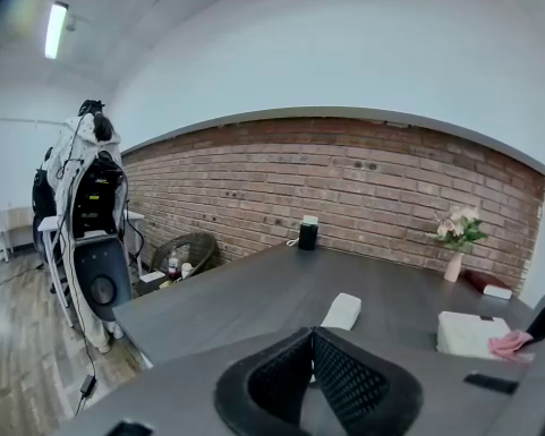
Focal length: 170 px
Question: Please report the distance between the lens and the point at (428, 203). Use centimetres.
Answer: 59 centimetres

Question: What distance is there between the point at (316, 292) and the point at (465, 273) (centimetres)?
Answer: 82 centimetres

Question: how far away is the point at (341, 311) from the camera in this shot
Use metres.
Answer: 0.25 metres

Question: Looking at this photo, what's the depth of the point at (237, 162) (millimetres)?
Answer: 1113 millimetres

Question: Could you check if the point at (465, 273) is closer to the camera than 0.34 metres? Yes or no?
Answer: No

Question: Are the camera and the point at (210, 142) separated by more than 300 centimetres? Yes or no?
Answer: No

